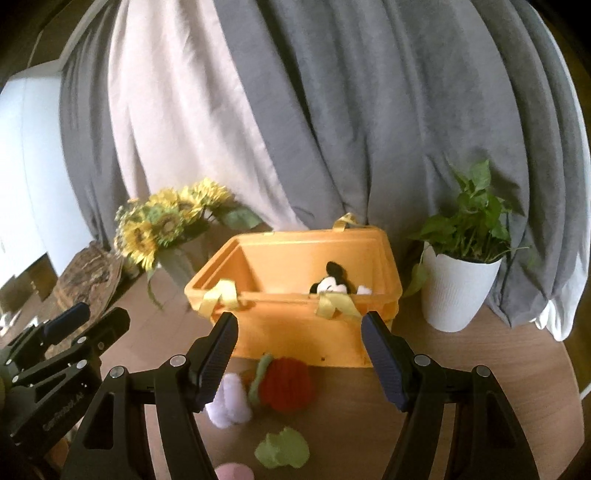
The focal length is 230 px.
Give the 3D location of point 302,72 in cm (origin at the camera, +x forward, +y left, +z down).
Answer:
(31.3, -0.7, -32.6)

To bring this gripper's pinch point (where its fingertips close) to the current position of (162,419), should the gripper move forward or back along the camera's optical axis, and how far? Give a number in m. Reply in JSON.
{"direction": "back", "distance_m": 0.086}

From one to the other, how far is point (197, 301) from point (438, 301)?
1.184 ft

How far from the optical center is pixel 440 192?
0.391m

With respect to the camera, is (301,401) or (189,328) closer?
(301,401)

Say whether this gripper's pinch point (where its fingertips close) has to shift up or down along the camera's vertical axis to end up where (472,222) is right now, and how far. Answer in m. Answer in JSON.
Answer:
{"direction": "up", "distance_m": 0.080}

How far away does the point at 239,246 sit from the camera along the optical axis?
0.438 metres

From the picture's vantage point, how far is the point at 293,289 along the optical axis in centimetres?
46.5

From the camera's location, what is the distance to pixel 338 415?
0.242 metres

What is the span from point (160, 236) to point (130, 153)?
42.7 cm

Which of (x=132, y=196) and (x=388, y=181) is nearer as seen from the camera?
(x=388, y=181)

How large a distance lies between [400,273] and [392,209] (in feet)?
0.544

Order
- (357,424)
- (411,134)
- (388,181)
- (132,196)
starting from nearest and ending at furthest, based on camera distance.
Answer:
(357,424) < (411,134) < (388,181) < (132,196)

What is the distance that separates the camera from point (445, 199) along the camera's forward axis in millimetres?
386

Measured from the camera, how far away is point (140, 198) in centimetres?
60.2

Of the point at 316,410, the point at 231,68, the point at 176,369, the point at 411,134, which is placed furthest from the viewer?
the point at 231,68

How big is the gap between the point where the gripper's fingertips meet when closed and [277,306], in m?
0.147

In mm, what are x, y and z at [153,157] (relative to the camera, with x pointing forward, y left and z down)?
(471, 381, -256)

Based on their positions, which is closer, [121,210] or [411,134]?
[411,134]

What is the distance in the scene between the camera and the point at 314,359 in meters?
0.322

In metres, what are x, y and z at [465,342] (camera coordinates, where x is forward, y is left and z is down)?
(0.289, -0.281, 0.148)

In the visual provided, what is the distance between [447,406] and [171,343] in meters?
0.497

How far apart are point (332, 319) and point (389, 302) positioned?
2.62 inches

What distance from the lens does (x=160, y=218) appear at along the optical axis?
1.160 ft

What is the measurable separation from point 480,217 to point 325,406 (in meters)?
0.318

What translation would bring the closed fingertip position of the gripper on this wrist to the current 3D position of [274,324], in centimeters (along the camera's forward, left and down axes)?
(16.8, 3.3, 5.7)

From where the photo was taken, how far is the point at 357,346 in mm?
294
